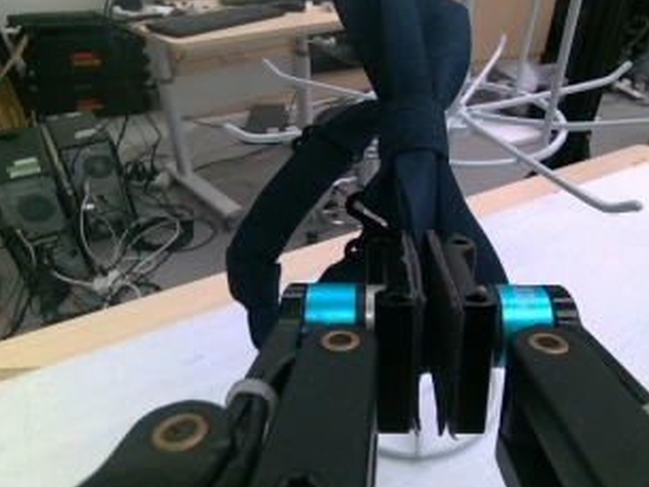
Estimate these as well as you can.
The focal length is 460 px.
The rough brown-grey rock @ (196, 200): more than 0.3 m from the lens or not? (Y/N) I don't see a rough brown-grey rock.
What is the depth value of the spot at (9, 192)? 1.27 m
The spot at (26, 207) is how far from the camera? 1.31 m
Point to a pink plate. I don't see a pink plate.
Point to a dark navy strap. (405, 152)
